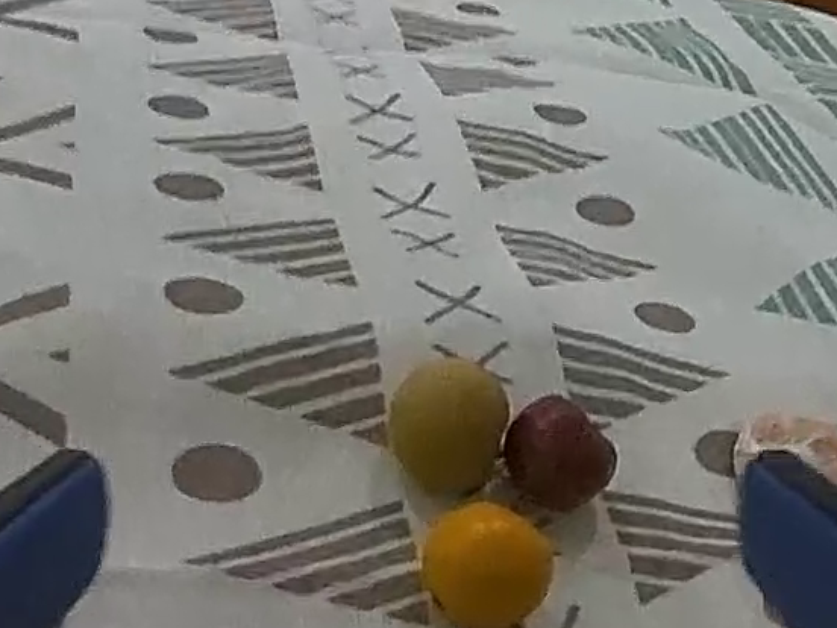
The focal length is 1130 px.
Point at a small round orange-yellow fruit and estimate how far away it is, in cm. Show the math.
Position in the image: (487, 558)
Opposite edges: (441, 610), (529, 522)
Apparent size = √((529 - 441)² + (610 - 522)²) = 124 px
True size ≈ 2.4 cm
Distance from the camera = focal length · true size / apparent size = 1130 · 2.4 / 124 = 21.9 cm
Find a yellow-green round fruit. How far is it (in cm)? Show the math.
Position in the image: (445, 407)
Opposite edges: (424, 489), (466, 361)
Apparent size = √((466 - 424)² + (489 - 361)²) = 135 px
True size ≈ 2.9 cm
Distance from the camera = focal length · true size / apparent size = 1130 · 2.9 / 135 = 24.3 cm
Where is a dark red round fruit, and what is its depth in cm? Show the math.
Position in the image: (555, 455)
Opposite edges: (517, 414), (593, 497)
Apparent size = √((593 - 517)² + (497 - 414)²) = 113 px
True size ≈ 2.4 cm
Distance from the camera = focal length · true size / apparent size = 1130 · 2.4 / 113 = 24.0 cm
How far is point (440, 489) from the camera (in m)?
0.23
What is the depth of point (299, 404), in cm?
24.3
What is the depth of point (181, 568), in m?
0.20
